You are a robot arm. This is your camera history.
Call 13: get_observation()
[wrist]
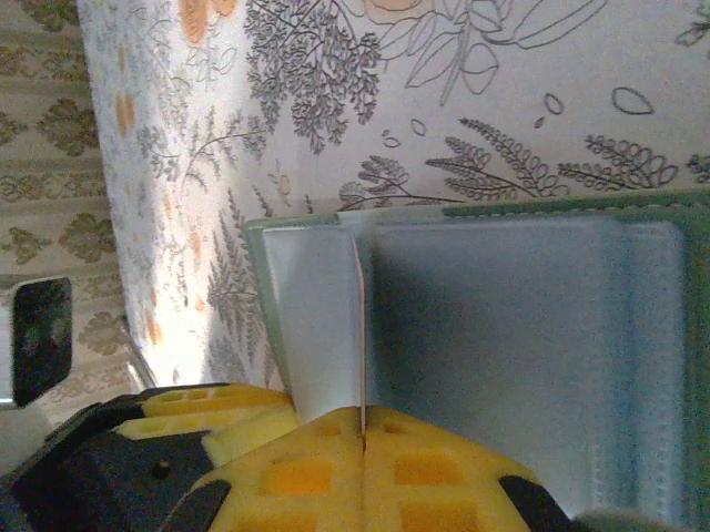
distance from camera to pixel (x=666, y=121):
6.6 cm
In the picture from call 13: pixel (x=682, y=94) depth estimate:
6.4 cm
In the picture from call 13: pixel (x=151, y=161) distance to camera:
31.8 cm
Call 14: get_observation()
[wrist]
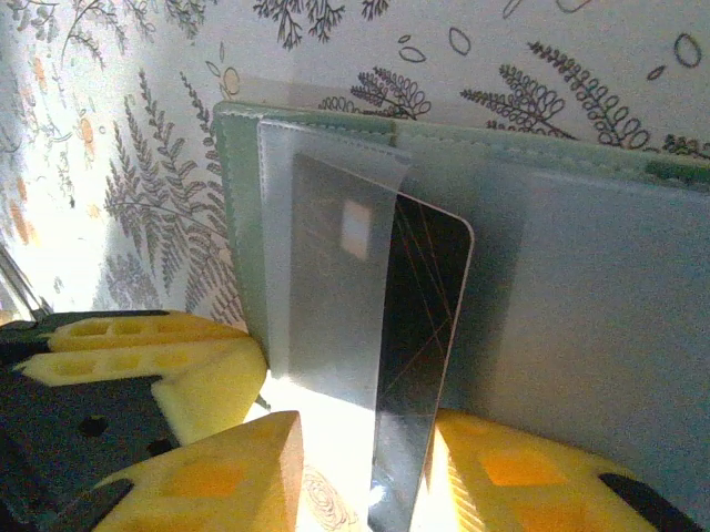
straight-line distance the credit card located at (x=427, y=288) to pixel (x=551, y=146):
3.4 cm
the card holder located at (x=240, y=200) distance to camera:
12.9 cm
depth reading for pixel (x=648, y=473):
7.3 cm
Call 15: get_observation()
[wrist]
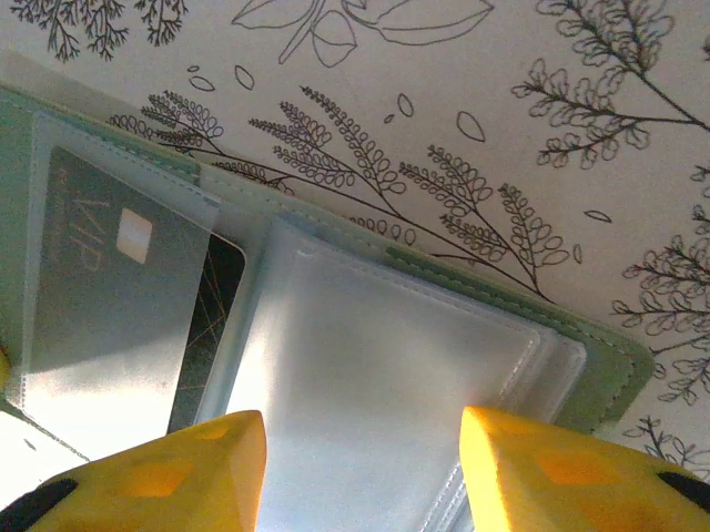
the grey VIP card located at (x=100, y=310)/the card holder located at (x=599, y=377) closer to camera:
The card holder
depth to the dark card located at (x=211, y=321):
10.2 cm
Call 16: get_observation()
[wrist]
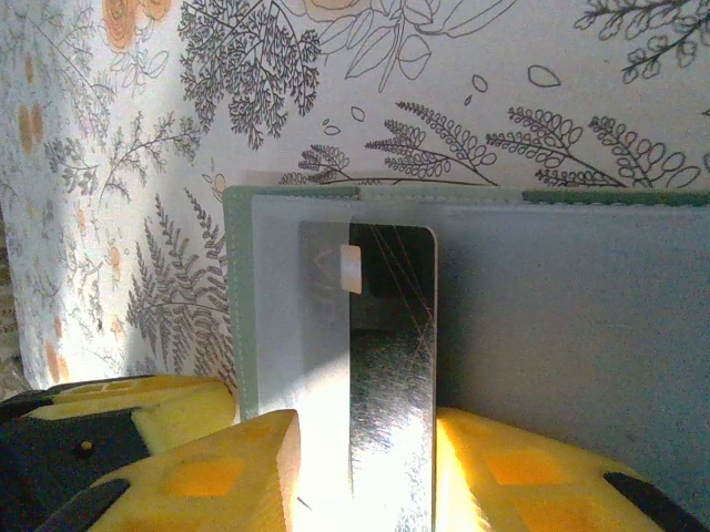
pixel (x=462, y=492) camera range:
6.6 cm
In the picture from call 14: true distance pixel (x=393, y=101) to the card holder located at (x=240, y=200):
6.0 cm
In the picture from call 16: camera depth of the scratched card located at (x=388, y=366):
10.4 cm
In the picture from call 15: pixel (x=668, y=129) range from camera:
7.4 cm
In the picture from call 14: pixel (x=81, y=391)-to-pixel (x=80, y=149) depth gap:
11.3 cm
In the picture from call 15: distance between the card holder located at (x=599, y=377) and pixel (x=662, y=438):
2.0 cm
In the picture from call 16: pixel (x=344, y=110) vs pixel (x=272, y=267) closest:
Pixel (x=344, y=110)
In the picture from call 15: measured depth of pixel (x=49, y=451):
14.6 cm
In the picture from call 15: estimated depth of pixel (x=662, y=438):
9.1 cm
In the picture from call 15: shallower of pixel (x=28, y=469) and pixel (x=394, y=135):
Pixel (x=394, y=135)
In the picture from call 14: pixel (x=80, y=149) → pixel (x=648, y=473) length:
25.9 cm
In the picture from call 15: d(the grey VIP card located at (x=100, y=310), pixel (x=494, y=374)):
9.8 cm
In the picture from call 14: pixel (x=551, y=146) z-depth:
7.0 cm
